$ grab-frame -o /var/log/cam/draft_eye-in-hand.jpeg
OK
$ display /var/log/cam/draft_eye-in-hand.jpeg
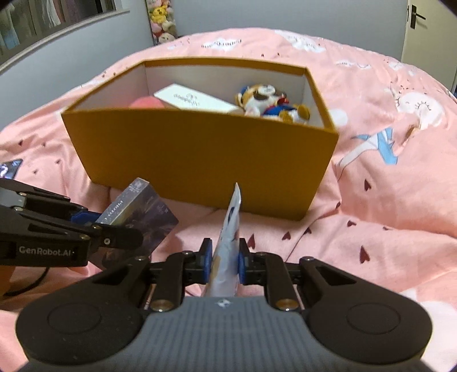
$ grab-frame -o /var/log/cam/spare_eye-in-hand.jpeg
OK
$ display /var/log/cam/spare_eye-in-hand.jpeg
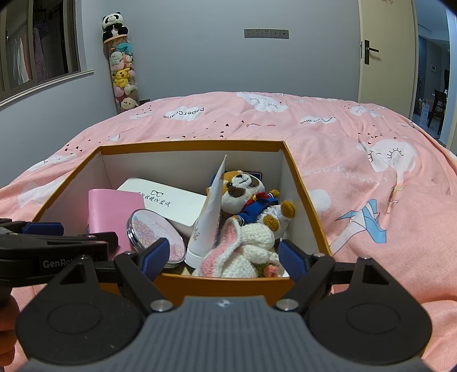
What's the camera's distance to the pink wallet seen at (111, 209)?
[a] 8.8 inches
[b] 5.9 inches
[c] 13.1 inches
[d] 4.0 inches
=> [a] 8.8 inches
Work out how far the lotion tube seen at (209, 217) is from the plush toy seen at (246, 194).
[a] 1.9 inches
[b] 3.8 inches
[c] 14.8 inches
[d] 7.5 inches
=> [b] 3.8 inches
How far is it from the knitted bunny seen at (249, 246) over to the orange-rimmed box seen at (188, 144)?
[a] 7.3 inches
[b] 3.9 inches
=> [a] 7.3 inches
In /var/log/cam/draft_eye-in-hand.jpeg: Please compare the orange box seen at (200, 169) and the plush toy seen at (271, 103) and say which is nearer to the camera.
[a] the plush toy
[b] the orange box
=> [b] the orange box
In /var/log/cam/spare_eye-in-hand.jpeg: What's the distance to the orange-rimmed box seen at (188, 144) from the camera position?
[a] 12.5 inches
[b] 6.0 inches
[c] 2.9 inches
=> [a] 12.5 inches
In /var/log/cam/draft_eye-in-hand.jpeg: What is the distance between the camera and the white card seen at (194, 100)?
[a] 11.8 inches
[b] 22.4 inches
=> [a] 11.8 inches
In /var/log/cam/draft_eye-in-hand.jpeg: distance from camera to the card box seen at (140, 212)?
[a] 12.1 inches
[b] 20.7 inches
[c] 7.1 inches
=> [c] 7.1 inches
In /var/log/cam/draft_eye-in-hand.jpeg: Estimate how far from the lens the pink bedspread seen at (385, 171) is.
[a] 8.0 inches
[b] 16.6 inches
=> [a] 8.0 inches
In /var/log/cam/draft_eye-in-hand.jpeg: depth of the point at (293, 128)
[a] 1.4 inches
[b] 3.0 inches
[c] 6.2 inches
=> [c] 6.2 inches
